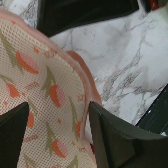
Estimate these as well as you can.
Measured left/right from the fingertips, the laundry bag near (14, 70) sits 0.045 m to the left.
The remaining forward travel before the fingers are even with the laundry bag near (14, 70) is 0.030 m.
